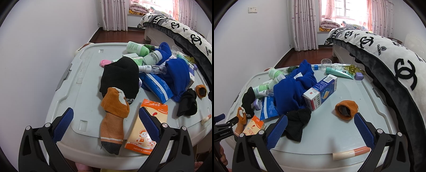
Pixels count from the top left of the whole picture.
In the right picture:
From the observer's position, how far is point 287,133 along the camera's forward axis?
0.157 m

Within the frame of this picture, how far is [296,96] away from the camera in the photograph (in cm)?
19.5

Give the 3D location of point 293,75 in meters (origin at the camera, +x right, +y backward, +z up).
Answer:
(-0.094, -0.279, 0.039)

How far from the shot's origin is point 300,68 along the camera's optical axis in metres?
0.304

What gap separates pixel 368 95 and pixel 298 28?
1.968m

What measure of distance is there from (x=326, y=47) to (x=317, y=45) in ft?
0.865

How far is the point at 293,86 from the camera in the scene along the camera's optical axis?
0.650 feet

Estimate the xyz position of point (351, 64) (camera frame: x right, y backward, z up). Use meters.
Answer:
(0.282, -0.682, 0.201)

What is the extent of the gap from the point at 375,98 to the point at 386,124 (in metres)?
0.095

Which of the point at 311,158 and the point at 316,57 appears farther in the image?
the point at 316,57

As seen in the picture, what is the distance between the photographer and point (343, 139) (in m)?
0.153

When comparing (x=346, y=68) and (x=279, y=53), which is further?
(x=279, y=53)

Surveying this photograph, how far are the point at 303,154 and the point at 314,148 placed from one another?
1.24 inches

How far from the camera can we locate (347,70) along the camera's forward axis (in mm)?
338

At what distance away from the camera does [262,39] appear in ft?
2.303

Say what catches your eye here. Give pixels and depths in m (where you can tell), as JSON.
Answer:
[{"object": "knotted black sock", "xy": [297, 122], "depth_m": 0.163}, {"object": "blue-and-white box", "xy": [321, 92], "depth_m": 0.215}, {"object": "blue garment", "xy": [293, 90], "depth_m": 0.194}, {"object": "rolled orange sock", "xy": [347, 110], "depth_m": 0.183}, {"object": "clear cup", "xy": [326, 64]}, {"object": "grey storage-bin lid", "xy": [347, 92], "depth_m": 0.267}]

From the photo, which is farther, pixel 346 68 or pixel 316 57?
pixel 316 57

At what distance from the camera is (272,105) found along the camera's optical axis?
207mm
